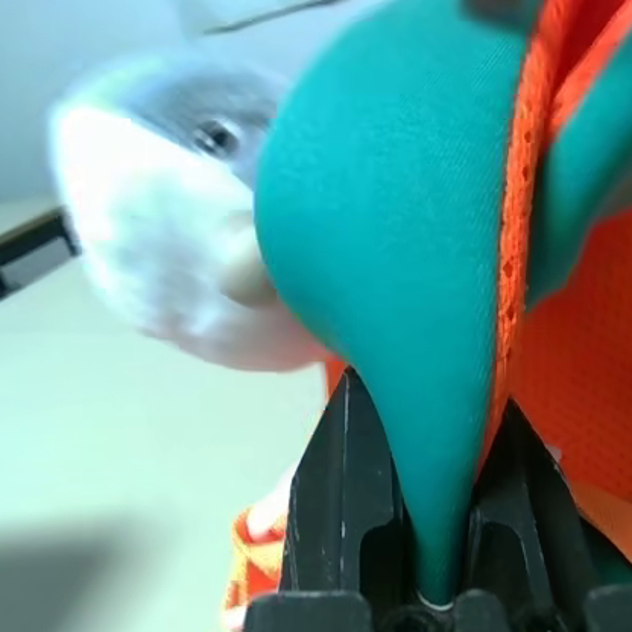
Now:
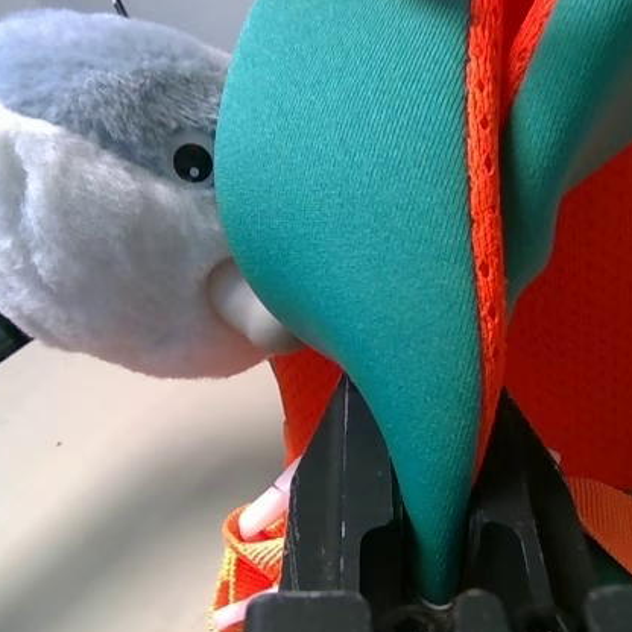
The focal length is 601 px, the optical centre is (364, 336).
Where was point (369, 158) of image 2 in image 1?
moved
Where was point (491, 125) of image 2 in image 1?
moved
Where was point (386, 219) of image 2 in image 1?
moved
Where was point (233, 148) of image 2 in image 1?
moved
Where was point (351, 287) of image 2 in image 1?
moved
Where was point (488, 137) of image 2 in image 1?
moved
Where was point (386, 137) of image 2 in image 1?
moved
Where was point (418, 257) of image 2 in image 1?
moved
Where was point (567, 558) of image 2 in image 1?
on the gripper
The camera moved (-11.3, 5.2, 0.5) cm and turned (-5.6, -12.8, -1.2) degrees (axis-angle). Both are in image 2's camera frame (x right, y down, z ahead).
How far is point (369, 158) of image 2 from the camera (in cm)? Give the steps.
Match in image 1: it moved, so can't triangulate
Estimated depth ~ 7.5 cm
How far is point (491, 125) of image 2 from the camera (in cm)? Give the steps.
Match in image 1: it moved, so can't triangulate
Estimated depth ~ 7.2 cm
